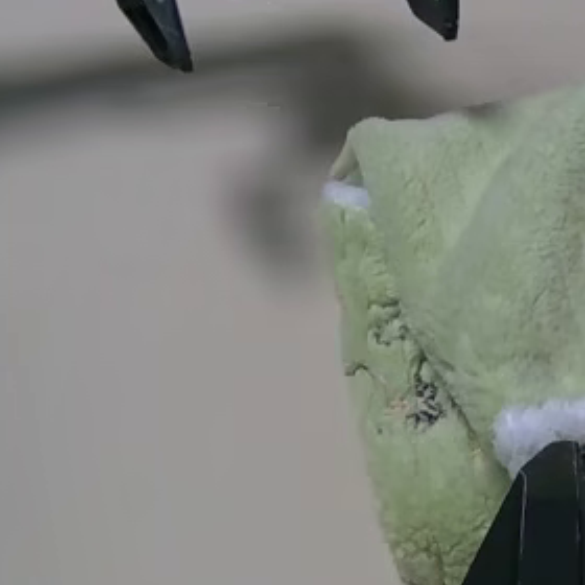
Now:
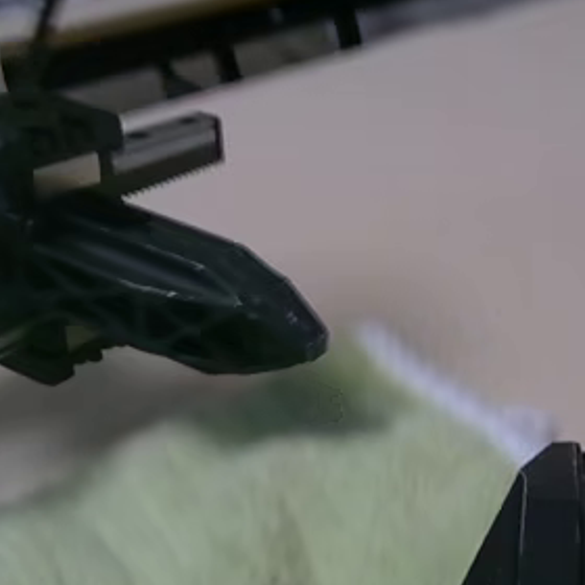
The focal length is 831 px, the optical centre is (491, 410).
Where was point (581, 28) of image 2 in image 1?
out of view
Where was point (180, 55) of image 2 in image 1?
out of view
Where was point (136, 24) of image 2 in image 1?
out of view
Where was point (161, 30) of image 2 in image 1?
out of view
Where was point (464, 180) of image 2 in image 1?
out of view
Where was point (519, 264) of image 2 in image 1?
out of view
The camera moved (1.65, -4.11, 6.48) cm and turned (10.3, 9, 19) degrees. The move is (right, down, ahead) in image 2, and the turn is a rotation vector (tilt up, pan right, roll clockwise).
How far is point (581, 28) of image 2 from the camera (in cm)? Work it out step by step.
Match in image 1: out of view, so can't triangulate
Depth ≈ 68.8 cm
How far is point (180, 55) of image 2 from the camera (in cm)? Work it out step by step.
Match in image 1: out of view, so can't triangulate
Depth ≈ 100.9 cm
